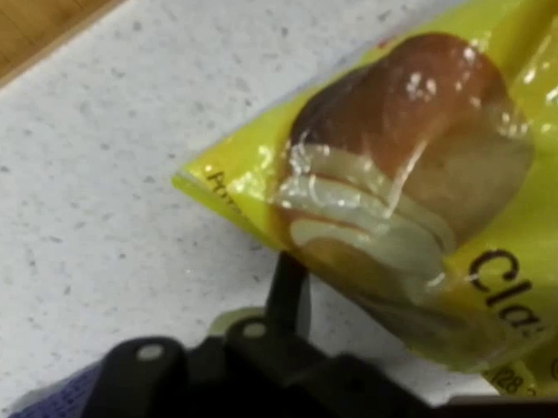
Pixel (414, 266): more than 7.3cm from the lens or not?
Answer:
yes
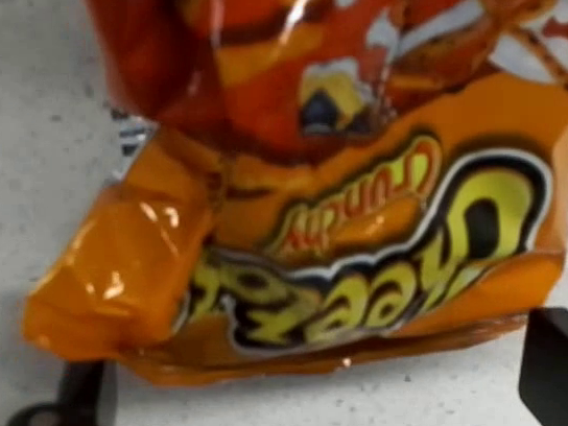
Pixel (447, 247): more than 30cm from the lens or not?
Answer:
no
